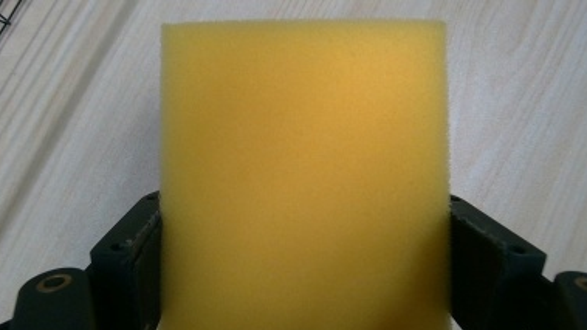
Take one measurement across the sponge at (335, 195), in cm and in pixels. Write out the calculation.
Real size ~ 6.6 cm
Opposite edges: (161, 195), (448, 195)
Size in the image = 448 - 161 = 287 px
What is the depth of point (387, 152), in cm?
7.1
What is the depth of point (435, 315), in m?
0.076
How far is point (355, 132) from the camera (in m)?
0.070
